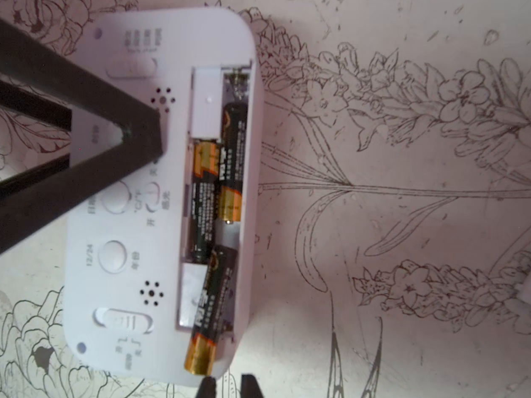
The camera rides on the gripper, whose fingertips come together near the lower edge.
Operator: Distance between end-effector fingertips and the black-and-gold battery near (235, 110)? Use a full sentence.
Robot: The Euclidean distance from the gripper fingertips to the black-and-gold battery near (235, 110) is 9 cm.
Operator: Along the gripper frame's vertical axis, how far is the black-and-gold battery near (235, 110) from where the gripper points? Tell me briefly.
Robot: Shift 8 cm up.
